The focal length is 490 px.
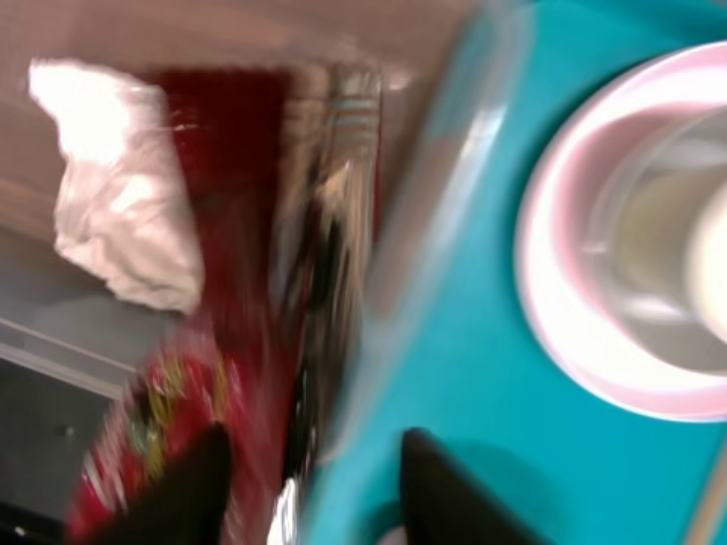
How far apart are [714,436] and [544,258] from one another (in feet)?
0.494

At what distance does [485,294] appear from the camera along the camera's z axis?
278 mm

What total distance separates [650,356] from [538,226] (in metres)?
0.096

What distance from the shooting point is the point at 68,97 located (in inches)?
9.22

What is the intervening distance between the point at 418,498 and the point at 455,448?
0.232m

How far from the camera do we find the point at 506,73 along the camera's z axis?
25.5cm

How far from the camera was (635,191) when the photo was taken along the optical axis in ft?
0.799

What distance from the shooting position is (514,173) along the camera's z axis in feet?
0.869

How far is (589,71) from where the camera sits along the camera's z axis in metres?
0.257

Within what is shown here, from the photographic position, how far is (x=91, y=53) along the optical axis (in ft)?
0.803

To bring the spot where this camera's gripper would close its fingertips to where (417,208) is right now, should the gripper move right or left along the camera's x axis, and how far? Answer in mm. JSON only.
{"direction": "right", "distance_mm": 38}

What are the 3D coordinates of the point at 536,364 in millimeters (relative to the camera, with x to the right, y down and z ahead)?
(97, 51, 287)

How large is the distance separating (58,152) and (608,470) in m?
0.362

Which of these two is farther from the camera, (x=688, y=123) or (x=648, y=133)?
(x=648, y=133)

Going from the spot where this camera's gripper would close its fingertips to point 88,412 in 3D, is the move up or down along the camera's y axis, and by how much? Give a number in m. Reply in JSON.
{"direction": "down", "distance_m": 0.051}

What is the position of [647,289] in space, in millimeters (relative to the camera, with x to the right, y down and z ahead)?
(127, 8, 233)

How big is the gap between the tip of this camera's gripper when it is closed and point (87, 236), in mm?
186

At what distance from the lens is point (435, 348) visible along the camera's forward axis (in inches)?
11.13

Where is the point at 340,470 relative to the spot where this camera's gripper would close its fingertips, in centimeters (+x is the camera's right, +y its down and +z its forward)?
(-0.5, 8.5, 20.1)

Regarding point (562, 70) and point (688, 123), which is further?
point (562, 70)

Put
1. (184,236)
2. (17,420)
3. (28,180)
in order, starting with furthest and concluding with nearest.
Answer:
1. (17,420)
2. (28,180)
3. (184,236)

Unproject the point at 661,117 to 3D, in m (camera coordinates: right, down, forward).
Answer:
(0.146, -0.077, 0.255)

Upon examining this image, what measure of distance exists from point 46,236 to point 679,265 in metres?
0.303

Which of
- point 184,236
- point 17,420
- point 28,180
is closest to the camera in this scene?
point 184,236

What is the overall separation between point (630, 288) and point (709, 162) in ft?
0.212

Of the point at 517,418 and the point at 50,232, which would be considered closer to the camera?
the point at 50,232

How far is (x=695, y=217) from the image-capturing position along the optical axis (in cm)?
19.0
